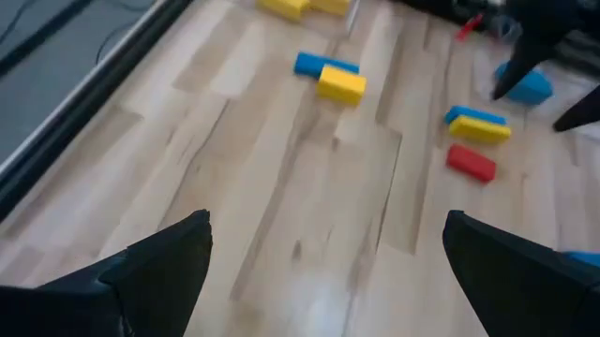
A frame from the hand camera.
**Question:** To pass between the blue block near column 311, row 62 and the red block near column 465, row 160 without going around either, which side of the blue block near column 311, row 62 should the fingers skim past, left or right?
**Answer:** right

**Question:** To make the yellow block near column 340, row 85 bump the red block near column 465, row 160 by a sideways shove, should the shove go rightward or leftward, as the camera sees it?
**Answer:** rightward

